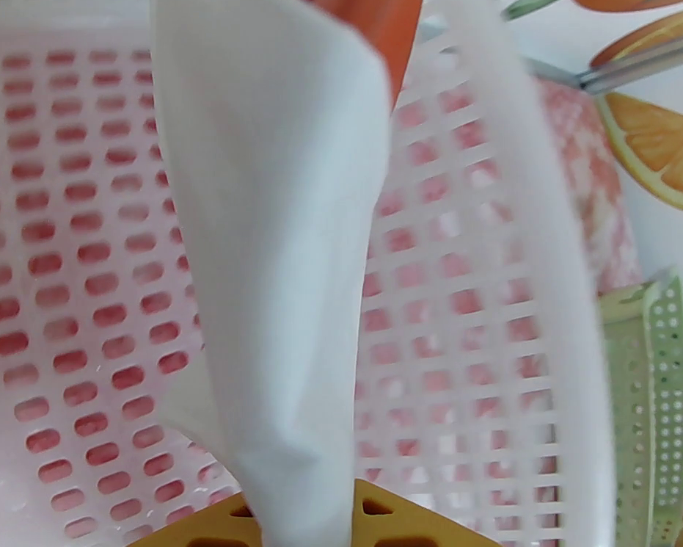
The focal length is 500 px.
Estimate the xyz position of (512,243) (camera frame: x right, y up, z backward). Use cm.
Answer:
(4.4, 0.7, -12.3)

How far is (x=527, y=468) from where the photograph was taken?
0.13 meters

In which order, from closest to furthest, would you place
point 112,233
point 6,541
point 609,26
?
1. point 6,541
2. point 112,233
3. point 609,26

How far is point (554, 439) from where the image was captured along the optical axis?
0.12 meters

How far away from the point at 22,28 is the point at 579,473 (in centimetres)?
21.9

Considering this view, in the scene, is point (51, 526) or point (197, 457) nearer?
point (51, 526)

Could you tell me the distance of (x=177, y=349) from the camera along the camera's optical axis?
5.83 inches

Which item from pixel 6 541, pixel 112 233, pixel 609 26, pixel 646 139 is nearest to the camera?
pixel 6 541

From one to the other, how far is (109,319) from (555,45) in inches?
19.75

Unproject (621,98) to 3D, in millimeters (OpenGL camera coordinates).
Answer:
(414, 247, -597)

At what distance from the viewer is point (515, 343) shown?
127mm

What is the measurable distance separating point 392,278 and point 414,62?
62 mm

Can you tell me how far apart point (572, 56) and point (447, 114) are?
0.50 meters

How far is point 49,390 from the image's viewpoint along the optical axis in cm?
11.8

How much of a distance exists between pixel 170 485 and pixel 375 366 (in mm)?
75

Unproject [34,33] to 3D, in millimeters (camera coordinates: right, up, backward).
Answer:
(-99, 78, -122)

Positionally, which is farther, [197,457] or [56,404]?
[197,457]

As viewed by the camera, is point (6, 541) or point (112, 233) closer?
point (6, 541)

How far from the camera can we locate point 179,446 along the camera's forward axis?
142mm

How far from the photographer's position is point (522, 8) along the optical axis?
33.7 cm

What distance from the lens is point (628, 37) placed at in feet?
1.48

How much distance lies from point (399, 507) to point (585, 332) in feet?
0.23

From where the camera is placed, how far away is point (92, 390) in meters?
0.13
